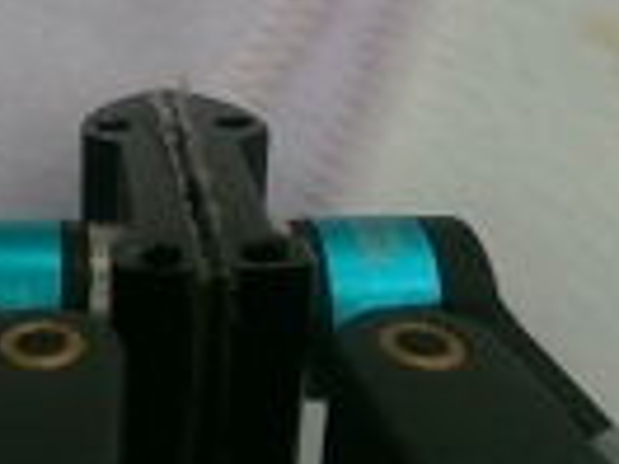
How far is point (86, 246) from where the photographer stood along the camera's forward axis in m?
0.084

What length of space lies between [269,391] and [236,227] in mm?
13

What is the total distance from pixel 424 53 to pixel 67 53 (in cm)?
4.5

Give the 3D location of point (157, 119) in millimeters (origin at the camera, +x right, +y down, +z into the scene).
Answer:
(-15, -11, 98)

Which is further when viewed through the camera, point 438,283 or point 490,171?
point 490,171

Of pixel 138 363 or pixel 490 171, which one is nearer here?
pixel 138 363

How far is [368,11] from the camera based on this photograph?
13.5 centimetres

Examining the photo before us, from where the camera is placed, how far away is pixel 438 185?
0.126 m

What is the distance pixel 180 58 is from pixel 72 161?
0.066 feet

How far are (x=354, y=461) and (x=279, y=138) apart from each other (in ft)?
0.191

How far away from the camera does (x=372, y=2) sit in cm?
13.5

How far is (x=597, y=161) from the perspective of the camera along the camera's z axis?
13.0 cm

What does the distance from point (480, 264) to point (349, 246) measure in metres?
0.010

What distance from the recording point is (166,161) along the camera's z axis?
0.303 ft

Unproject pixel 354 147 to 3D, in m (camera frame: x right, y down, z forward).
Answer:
(0.005, -0.010, 0.126)

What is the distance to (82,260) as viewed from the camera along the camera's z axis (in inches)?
3.25

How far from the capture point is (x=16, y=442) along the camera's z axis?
0.060 metres

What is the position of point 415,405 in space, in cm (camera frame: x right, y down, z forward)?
(0.6, 1.1, 6.9)

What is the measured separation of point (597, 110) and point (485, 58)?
0.014 meters

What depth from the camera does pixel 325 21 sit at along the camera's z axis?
133 mm
